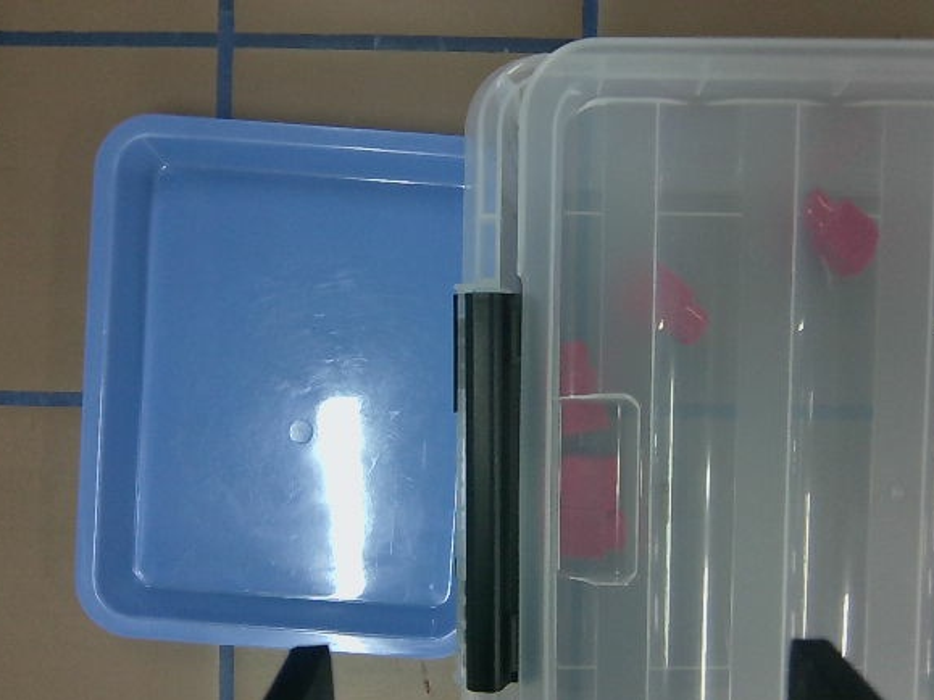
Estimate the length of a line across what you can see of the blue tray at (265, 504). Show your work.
Physical size: about 33.0 cm
Opposite edges: (264, 644), (285, 125)
Size in the image = sqrt((285 - 264)^2 + (644 - 125)^2) = 519 px
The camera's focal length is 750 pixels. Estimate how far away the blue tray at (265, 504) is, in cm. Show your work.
Distance = focal length * physical size / size in the image = 750 * 33.0 / 519 = 47.7 cm
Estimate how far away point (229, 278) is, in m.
0.496
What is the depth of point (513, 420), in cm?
32.5
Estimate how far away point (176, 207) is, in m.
0.493
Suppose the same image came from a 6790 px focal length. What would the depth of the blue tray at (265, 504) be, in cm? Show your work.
Distance = focal length * physical size / size in the image = 6790 * 33.0 / 519 = 431.7 cm
